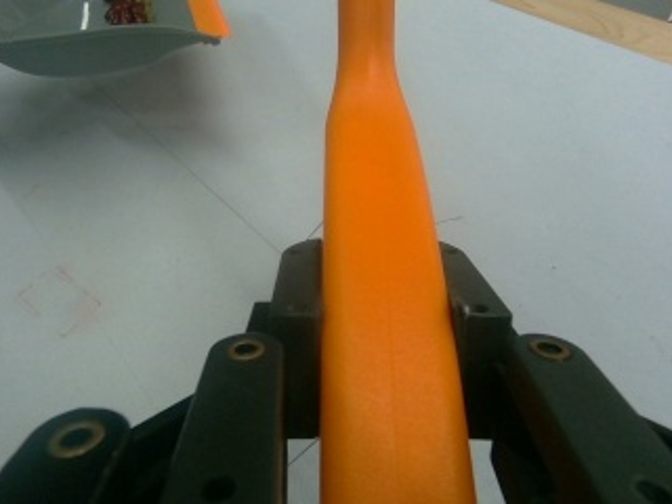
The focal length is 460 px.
<question>Which is the far one, the spot at pixel (x=561, y=40) or the spot at pixel (x=11, y=229)?
(A) the spot at pixel (x=11, y=229)
(B) the spot at pixel (x=561, y=40)</question>
<answer>(B)</answer>
<question>Compute the depth of the spot at pixel (x=599, y=309) in camera coordinates.
(A) 37.7 inches
(B) 8.3 inches
(C) 17.7 inches</question>
<answer>(B)</answer>
<question>How far away from the viewer does the spot at pixel (x=101, y=187) sit?
(A) 1.1 inches
(B) 11.0 inches
(C) 2.3 inches
(D) 5.1 inches</question>
<answer>(B)</answer>
<question>Find the distance between the spot at pixel (x=561, y=40) and the spot at pixel (x=11, y=229).
(A) 32.0 inches
(B) 15.8 inches</question>
<answer>(B)</answer>
<question>What's the z-distance of the spot at pixel (x=416, y=423) from the camera?
(A) 2.7 inches
(B) 1.4 inches</question>
<answer>(A)</answer>
